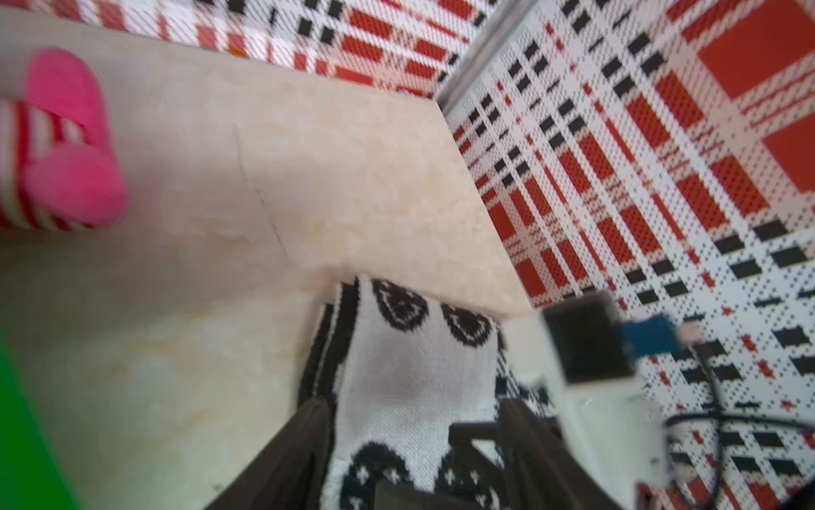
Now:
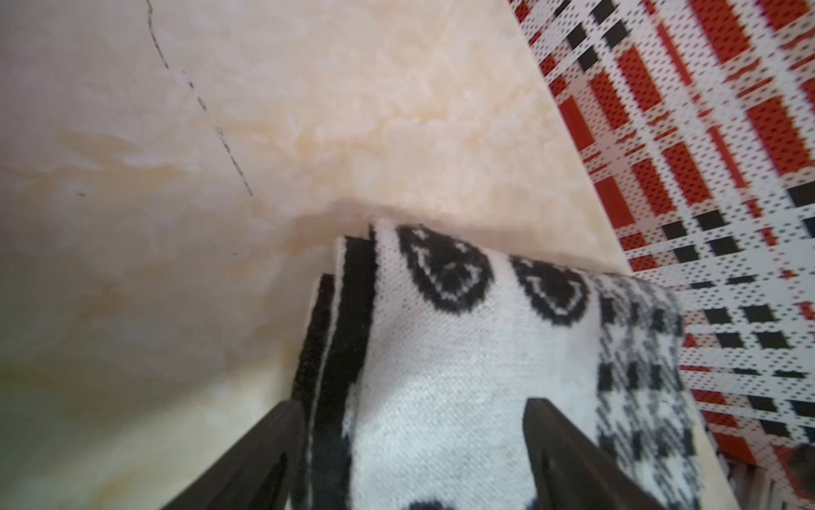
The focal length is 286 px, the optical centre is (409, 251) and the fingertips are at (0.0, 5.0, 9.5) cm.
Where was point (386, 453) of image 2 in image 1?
[356, 408]
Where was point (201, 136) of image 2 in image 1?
[260, 220]
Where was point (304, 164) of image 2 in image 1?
[317, 239]
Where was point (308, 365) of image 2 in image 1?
[315, 353]
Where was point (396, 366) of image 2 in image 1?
[366, 357]
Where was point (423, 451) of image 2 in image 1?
[378, 413]
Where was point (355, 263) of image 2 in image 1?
[347, 297]
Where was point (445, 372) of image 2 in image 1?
[395, 365]
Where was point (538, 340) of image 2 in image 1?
[454, 353]
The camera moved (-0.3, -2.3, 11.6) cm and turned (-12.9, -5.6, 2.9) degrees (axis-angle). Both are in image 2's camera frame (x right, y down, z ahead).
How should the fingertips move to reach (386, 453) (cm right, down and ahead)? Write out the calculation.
Match in image 1: (356, 408)
Lens distortion: small
Without the rotation = (356, 408) rotated by (12.9, 5.6, -2.9) degrees = (394, 333)
Shift in y = 333 - 453 = -120 px
Pixels from centre = 333 - 251 = 82 px
Depth = (focal length × move down - pixels from centre × move ahead) / shift = (286 × (-2.3) - 82 × 11.6) / (-120) = (-657.8 - 951.2) / (-120) = -1609 / (-120) = 13.4 cm
Right of the camera ≈ -1.1 cm
Down from the camera ≈ 8.9 cm
Offset = (right, down, depth) - fingertips = (-1.1, 8.9, 13.4) - (0.0, 5.0, 9.5) = (-1.1, 3.9, 3.9) cm
Would closing now pinch that exact spot? no
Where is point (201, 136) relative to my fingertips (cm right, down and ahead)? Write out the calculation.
Match in image 1: (260, 220)
Lens distortion: small
Without the rotation = (260, 220) rotated by (12.9, 5.6, -2.9) degrees = (285, 162)
Shift in x = 285 - 201 = 84 px
Pixels from centre = 285 - 409 = -124 px
Depth = (focal length × move right - pixels from centre × move ahead) / shift = (286 × (-0.3) - (-124) × 11.6) / 84 = (-85.8 - (-1438.4)) / 84 = 1352.6 / 84 = 16.1 cm
Right of the camera ≈ -11.8 cm
Down from the camera ≈ -6.1 cm
Offset = (right, down, depth) - fingertips = (-11.8, -6.1, 16.1) - (0.0, 5.0, 9.5) = (-11.8, -11.1, 6.6) cm
Would closing now pinch that exact spot? no
